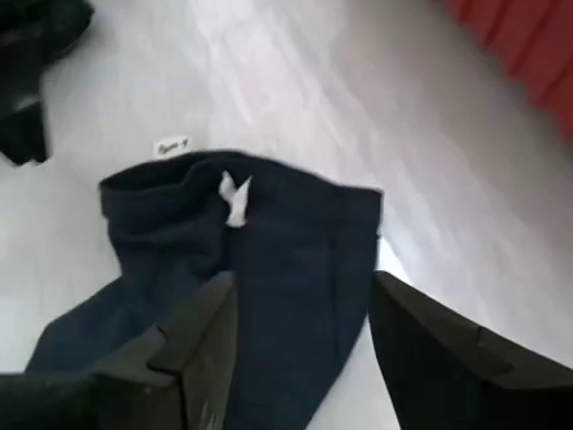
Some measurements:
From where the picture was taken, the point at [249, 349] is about 11.5 inches away.
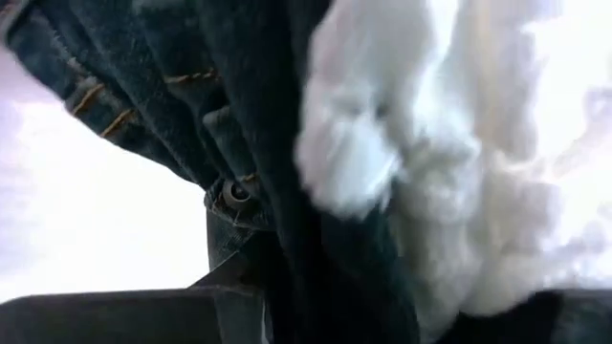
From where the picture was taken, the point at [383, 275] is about 2.5 inches away.
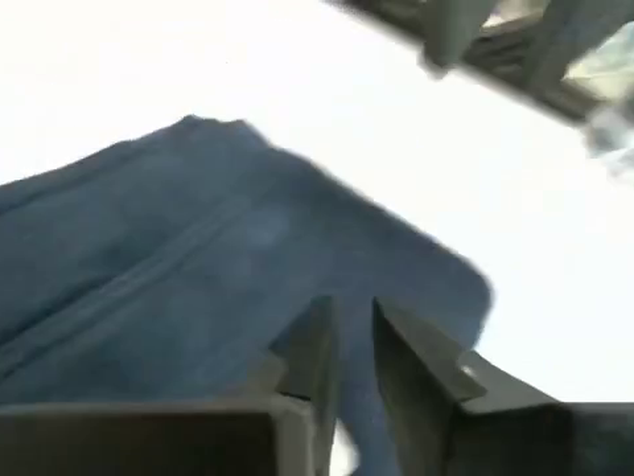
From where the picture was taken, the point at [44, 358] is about 5.5 inches away.
